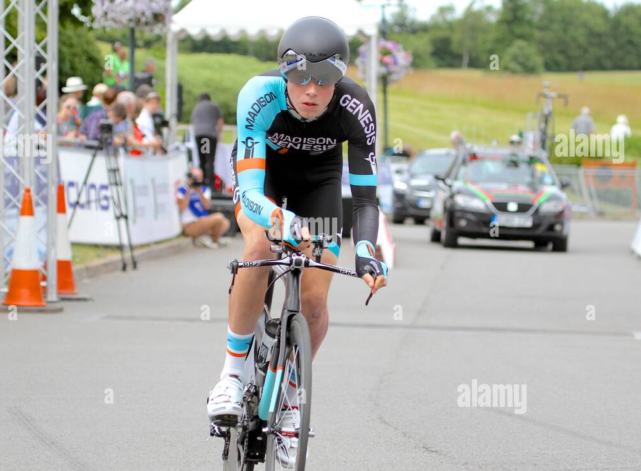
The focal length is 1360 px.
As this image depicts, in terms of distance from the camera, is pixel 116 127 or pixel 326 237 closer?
pixel 326 237

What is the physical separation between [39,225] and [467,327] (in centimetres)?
454

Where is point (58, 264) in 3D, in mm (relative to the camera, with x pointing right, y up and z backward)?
(-2822, -314, -14625)

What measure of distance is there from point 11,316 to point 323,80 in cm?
811

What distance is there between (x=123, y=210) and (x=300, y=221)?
14.7 metres

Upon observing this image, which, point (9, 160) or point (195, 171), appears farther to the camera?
point (195, 171)

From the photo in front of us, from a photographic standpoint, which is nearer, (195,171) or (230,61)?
(195,171)

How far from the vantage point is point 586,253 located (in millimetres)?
24955

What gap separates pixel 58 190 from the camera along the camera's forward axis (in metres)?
15.0

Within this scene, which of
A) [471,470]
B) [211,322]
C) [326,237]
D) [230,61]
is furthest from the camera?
[230,61]

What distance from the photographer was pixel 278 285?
1499 centimetres

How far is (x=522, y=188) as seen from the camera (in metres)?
24.6

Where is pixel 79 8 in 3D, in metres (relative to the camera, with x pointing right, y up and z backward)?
(-4.12, 3.88, -23.29)

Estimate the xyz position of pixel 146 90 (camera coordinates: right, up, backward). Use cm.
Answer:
(-302, 252, -2365)

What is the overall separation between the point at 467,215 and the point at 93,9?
8103 millimetres

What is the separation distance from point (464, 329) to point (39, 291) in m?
4.17

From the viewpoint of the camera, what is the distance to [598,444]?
754 cm

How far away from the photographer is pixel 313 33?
5261 mm

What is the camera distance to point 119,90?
804 inches

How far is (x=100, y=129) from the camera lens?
17.8 m

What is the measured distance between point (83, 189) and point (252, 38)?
872 cm

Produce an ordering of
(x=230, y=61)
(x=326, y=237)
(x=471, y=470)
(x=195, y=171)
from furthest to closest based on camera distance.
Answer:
(x=230, y=61), (x=195, y=171), (x=471, y=470), (x=326, y=237)

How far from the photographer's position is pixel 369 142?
561 centimetres
